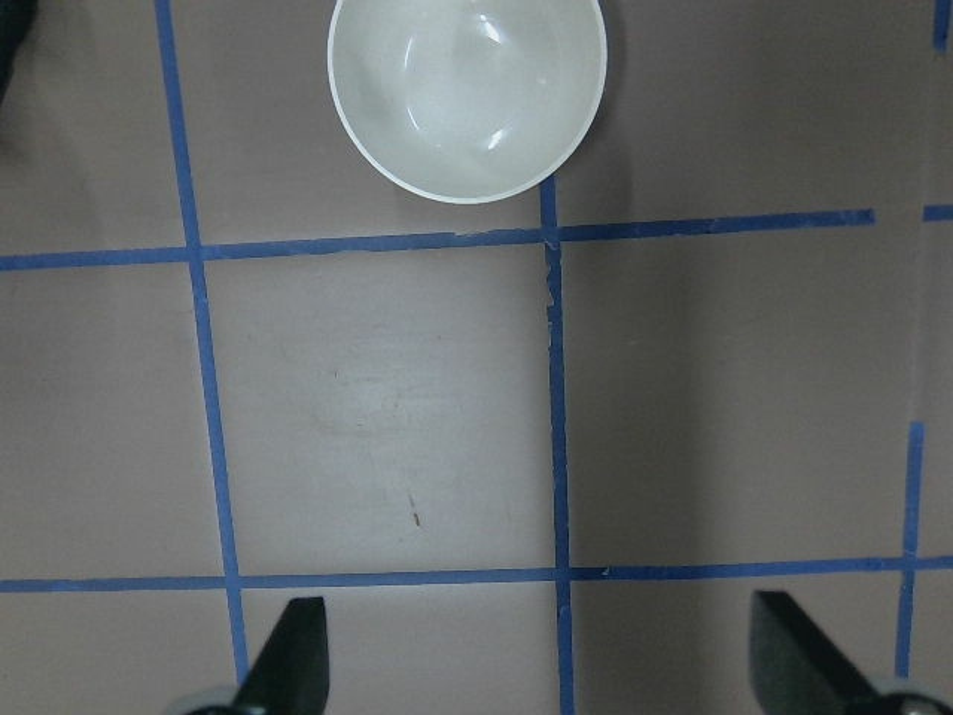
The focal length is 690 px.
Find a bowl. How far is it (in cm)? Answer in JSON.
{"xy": [465, 97], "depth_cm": 43.6}
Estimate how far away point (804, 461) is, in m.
0.470
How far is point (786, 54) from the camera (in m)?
0.425
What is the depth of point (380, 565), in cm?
49.8
